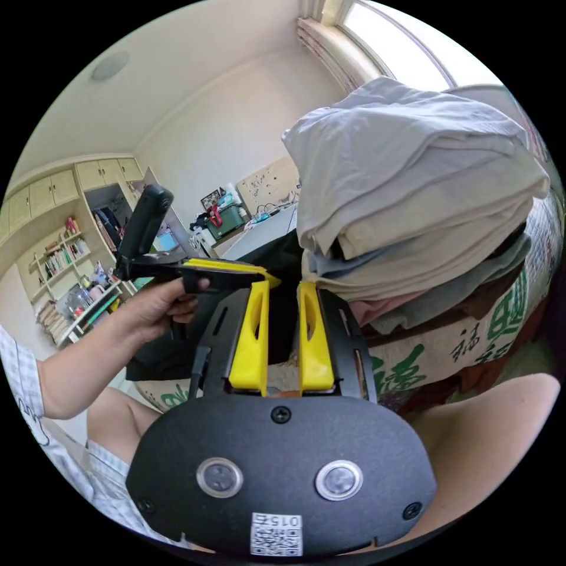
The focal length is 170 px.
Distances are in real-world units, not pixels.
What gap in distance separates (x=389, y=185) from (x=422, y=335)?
0.22 meters

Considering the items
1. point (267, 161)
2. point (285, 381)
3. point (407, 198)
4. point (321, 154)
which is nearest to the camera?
point (407, 198)

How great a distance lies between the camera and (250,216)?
266.7 centimetres

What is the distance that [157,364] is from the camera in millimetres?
324

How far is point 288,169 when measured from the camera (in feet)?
7.46

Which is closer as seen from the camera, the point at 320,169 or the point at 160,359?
the point at 320,169

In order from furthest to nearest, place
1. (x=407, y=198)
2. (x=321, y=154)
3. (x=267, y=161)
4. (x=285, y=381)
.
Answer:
1. (x=267, y=161)
2. (x=285, y=381)
3. (x=321, y=154)
4. (x=407, y=198)

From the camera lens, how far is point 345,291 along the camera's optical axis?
0.622ft

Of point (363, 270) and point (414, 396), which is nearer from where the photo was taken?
point (363, 270)

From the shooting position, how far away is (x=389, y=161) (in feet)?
0.36

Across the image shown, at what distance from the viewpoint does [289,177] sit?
232.9cm

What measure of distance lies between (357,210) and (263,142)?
3.05m

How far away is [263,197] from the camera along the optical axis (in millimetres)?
2511

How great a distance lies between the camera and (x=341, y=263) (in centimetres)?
19.9

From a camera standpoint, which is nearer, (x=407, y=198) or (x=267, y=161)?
(x=407, y=198)

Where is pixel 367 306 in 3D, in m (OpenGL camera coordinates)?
(0.095, -0.018, -0.177)

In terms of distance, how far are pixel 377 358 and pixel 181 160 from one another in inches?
147.86

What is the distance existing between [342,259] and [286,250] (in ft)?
0.76

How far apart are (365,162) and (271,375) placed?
31.5cm

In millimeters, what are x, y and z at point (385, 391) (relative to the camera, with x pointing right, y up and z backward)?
(190, -190, -247)

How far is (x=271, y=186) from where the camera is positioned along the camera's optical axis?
7.924ft

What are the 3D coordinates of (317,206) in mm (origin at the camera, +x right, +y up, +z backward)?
(39, 100, -183)

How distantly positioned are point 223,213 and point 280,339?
271.4cm
